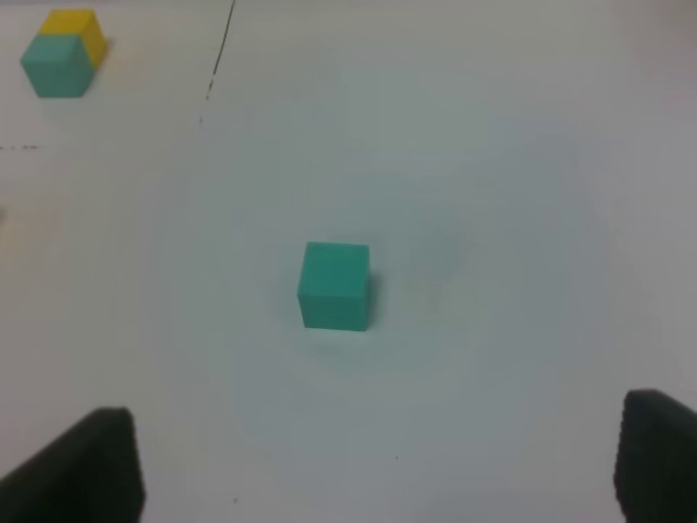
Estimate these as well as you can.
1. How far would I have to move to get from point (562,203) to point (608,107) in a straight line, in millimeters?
102 millimeters.
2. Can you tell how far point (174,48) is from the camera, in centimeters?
52.5 centimeters.
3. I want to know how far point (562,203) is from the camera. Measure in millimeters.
412 millimeters.
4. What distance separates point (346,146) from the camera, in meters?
0.450 meters.
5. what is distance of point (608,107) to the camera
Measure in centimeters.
46.6 centimeters.
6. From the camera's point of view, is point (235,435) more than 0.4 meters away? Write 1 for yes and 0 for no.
0
